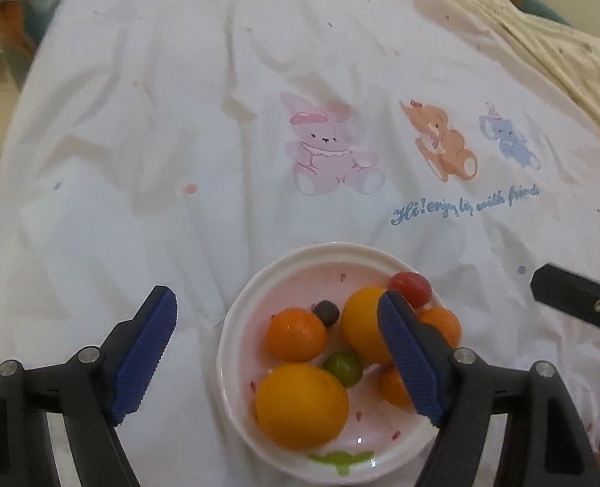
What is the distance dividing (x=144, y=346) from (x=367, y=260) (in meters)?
0.215

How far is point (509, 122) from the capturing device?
1.380ft

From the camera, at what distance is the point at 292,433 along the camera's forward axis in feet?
0.546

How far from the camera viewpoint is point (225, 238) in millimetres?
256

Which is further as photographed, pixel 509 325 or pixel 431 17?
pixel 431 17

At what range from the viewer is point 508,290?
28.9 cm

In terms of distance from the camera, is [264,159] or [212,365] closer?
[212,365]

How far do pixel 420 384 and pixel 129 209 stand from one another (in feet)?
0.857

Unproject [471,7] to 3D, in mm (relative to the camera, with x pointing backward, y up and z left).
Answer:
(-638, 697, -552)

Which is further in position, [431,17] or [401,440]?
[431,17]

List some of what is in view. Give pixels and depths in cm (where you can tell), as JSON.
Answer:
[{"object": "beige quilt", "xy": [577, 53]}, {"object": "cloth", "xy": [173, 114], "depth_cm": 30.0}, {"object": "green fruit", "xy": [342, 367], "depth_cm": 21.8}, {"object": "red tomato", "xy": [410, 288], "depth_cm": 24.1}, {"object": "white plate", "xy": [254, 305], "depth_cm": 23.1}]

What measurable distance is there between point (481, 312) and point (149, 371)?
0.950ft

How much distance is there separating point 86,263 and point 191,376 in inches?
4.84

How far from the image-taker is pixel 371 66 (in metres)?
0.409

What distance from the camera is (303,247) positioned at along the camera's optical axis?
27.6 centimetres

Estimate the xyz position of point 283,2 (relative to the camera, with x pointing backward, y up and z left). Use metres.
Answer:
(-0.470, 0.463, 0.023)

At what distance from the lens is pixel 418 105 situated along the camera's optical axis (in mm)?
388

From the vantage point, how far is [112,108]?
0.276m
